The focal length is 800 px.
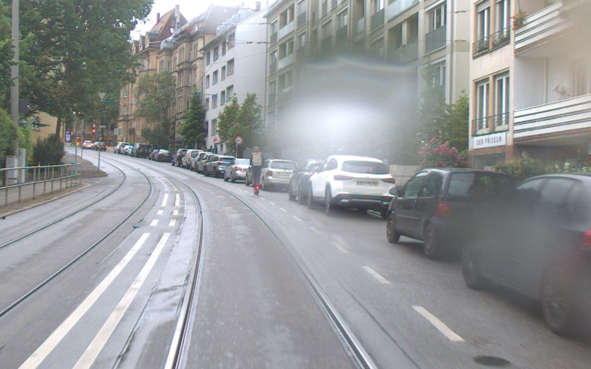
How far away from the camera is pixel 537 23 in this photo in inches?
973

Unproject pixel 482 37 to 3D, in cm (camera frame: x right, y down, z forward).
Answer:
(681, -511, 2927)

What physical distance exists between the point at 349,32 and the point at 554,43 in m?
31.4

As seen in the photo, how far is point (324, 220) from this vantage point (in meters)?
19.0

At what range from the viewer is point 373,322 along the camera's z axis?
24.5 ft

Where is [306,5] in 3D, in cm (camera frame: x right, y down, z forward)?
(98, -1439, 6707)

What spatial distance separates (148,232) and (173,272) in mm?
4902

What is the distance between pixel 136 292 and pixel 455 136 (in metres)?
29.0

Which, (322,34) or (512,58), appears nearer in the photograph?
(512,58)

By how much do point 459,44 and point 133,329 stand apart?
32.7 metres

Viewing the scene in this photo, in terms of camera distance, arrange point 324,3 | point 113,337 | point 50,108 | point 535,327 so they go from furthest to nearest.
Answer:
1. point 324,3
2. point 50,108
3. point 535,327
4. point 113,337

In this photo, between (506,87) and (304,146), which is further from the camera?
(304,146)

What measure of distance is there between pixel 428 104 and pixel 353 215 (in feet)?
54.0

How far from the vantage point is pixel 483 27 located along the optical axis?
29.9 meters

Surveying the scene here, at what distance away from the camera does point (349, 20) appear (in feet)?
181

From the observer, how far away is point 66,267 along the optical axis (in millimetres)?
10549

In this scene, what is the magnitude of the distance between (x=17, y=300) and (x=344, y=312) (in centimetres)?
338

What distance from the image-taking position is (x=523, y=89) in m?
26.2

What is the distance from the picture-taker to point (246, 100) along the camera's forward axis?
232ft

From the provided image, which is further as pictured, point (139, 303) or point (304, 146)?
point (304, 146)

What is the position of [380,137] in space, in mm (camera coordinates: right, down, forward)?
(4087, -2179, 38592)

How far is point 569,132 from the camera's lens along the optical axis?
2244 centimetres

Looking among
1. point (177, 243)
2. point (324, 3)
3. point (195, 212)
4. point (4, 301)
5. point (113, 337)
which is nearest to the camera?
point (113, 337)
